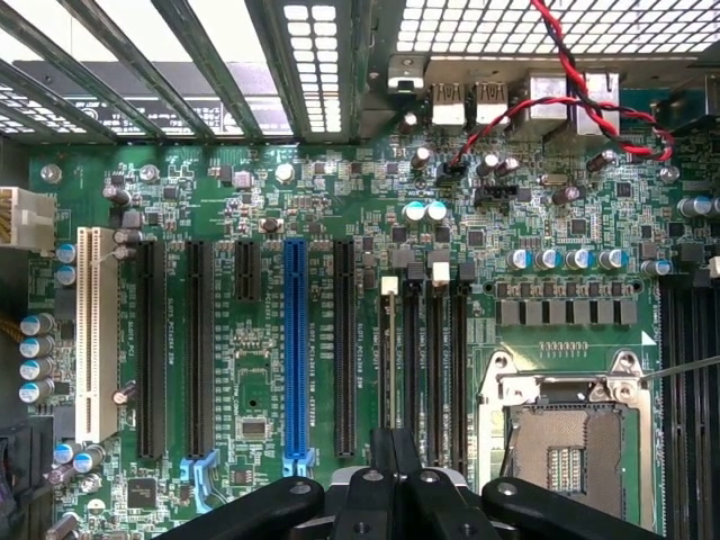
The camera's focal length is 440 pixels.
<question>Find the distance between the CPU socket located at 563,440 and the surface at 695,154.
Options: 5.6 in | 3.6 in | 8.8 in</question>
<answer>5.6 in</answer>
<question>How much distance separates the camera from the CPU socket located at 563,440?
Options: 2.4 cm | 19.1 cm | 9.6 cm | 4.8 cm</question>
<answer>19.1 cm</answer>
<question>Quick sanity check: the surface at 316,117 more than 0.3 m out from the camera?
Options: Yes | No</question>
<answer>No</answer>
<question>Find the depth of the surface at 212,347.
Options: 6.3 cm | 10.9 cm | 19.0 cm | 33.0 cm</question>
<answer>19.0 cm</answer>
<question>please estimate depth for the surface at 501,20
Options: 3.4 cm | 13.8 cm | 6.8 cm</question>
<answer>13.8 cm</answer>
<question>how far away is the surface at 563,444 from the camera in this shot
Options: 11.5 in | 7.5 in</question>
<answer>7.5 in</answer>
